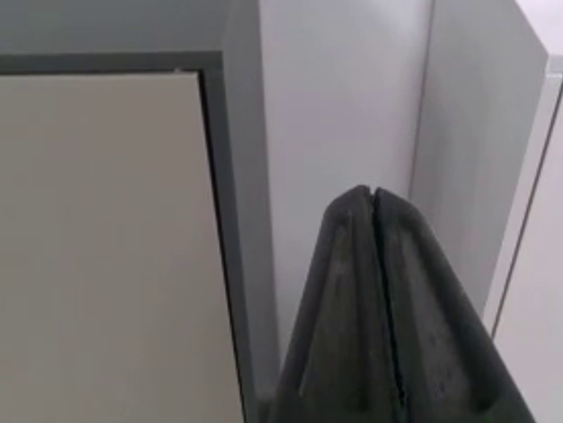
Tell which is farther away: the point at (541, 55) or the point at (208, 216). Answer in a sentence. The point at (208, 216) is more distant.
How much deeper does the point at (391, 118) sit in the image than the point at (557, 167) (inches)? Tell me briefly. Just about 12 inches.
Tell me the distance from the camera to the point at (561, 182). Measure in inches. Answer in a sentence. I'd say 14 inches.
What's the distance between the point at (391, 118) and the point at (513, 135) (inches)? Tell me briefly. Approximately 12 inches.
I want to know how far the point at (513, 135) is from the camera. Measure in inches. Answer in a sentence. Its depth is about 15 inches.
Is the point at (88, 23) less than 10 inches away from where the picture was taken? No.
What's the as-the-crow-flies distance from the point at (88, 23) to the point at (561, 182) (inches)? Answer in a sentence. It comes to 10 inches.
